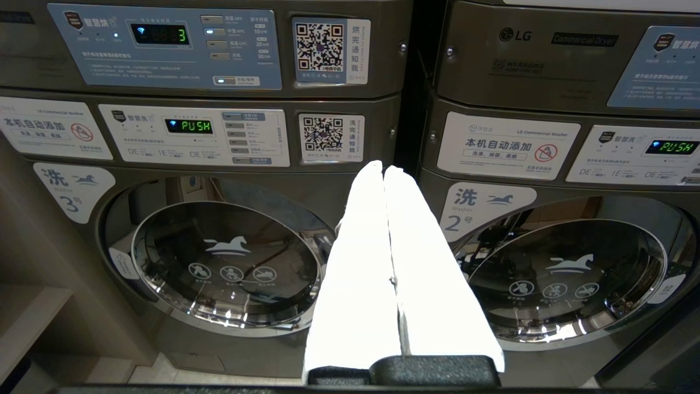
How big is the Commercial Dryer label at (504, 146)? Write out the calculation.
Actual size ~ 19.4 cm
Edges: (442, 141), (567, 153)
Size in pixels = sqrt((567 - 442)**2 + (153 - 141)**2) = 126 px
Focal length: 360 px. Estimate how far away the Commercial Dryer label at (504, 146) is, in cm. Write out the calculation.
Distance = focal length * actual size / size in pixels = 360 * 19.4 / 126 = 55.4 cm
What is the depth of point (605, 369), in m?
1.11
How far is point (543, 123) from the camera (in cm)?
52.4
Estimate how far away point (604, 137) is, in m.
0.53
